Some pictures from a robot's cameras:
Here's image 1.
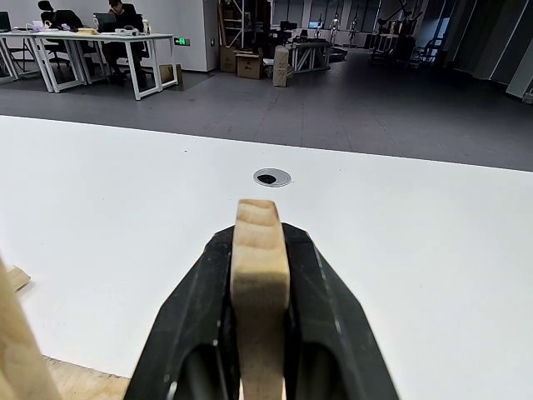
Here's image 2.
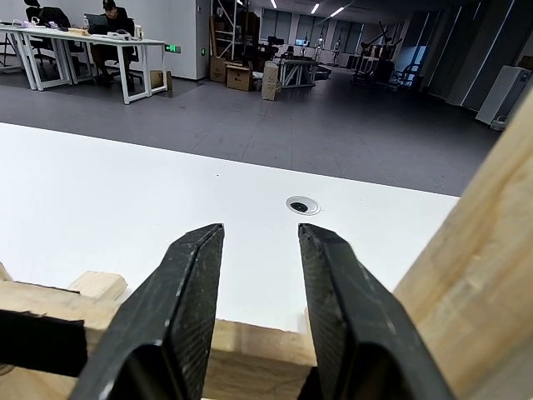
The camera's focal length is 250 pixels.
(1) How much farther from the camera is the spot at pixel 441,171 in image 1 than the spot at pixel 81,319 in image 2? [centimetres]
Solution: 33.4cm
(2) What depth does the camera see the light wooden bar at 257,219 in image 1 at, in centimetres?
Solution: roughly 7.8cm
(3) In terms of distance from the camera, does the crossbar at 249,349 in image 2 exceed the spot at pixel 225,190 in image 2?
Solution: no
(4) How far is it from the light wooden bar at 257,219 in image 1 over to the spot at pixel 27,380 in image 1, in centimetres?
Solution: roughly 7.5cm
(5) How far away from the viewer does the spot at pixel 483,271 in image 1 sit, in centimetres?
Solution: roughly 25.6cm
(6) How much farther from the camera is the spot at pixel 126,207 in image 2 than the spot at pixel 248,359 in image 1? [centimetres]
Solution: 29.2cm
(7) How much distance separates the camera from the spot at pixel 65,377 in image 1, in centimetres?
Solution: roughly 13.9cm
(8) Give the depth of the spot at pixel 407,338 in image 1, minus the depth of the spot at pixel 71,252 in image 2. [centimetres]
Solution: -8.7cm
